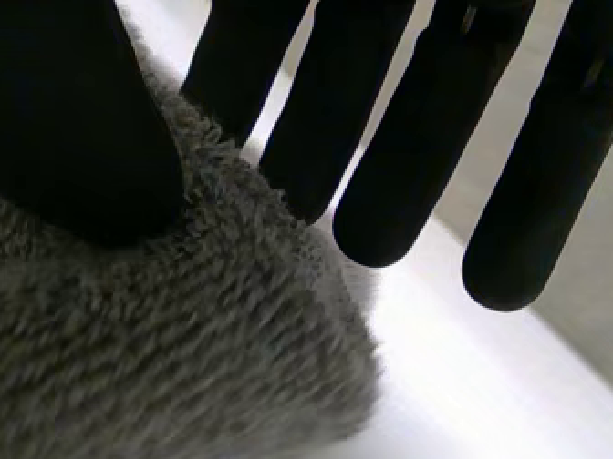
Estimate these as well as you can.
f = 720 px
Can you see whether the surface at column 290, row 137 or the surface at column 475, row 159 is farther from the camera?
the surface at column 475, row 159
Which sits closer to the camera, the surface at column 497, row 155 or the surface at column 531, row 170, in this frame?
the surface at column 531, row 170
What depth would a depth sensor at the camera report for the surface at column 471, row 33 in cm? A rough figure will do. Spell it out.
thirteen centimetres
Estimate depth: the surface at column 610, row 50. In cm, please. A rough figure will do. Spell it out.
twelve centimetres
